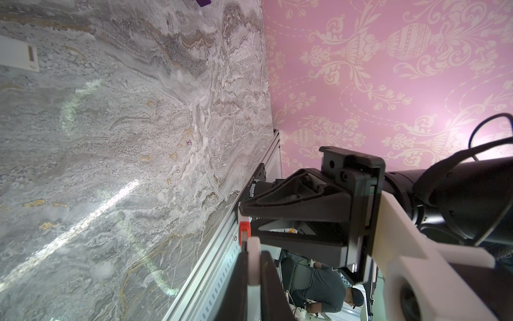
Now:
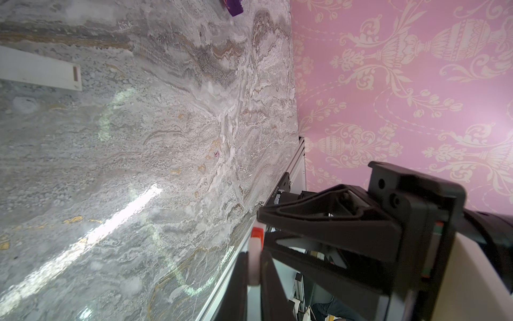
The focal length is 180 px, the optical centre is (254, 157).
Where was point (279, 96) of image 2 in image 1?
[253, 89]
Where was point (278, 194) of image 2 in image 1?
[253, 184]
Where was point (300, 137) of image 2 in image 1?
[275, 130]
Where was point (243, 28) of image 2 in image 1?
[212, 19]
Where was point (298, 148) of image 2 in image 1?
[273, 140]
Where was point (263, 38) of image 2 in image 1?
[234, 31]
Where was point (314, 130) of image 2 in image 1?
[288, 123]
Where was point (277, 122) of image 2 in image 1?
[251, 114]
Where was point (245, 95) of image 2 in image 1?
[216, 85]
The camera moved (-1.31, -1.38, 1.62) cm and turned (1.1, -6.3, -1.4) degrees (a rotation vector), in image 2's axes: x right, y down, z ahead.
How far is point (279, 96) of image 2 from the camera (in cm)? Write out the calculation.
In image 1: (253, 89)
Lens distortion: small
Without the rotation = (253, 89) rotated by (-1.1, 6.3, 1.4) degrees = (274, 93)
Shift in x = 274 − 279 = -5 px, too small to triangulate
Depth by eye ≈ 48.7 cm
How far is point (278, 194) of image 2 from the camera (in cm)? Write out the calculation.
In image 1: (253, 184)
Lens distortion: small
Without the rotation = (253, 184) rotated by (-1.1, 6.3, 1.4) degrees = (272, 188)
Shift in x = 272 − 278 = -6 px, too small to triangulate
Depth by eye ≈ 51.5 cm
